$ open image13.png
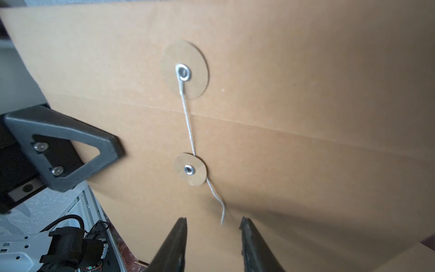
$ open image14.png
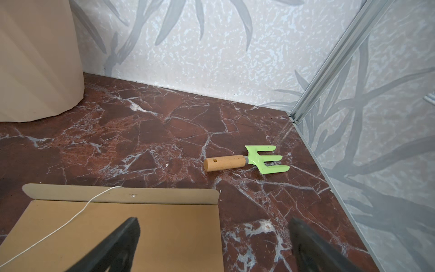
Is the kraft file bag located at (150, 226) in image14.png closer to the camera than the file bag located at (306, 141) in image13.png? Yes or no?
no
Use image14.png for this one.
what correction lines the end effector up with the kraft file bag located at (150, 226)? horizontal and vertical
left by 8.3 centimeters and down by 10.2 centimeters
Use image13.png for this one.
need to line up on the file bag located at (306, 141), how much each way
right by 3.9 centimeters and up by 5.7 centimeters
